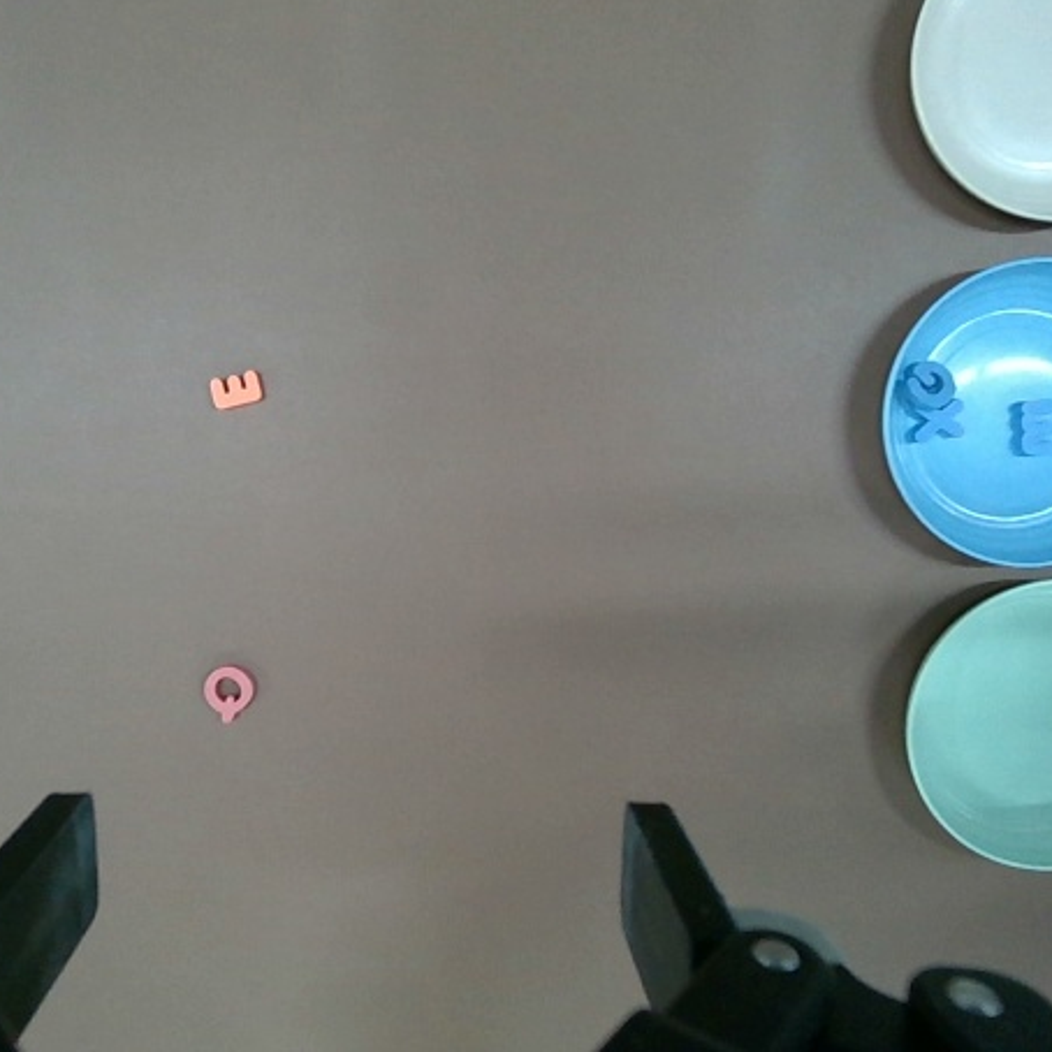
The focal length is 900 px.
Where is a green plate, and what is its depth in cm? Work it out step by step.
Pixel: (1043, 726)
Edge pixels: (1027, 582), (1027, 870)
Span in pixels = 870 - 582 = 288 px
Real span ≈ 19.8 cm
Depth = focal length * real span / span in pixels = 900 * 19.8 / 288 = 61.9 cm
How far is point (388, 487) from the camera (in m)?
0.605
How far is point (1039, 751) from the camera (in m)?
0.613
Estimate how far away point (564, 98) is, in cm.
58.3
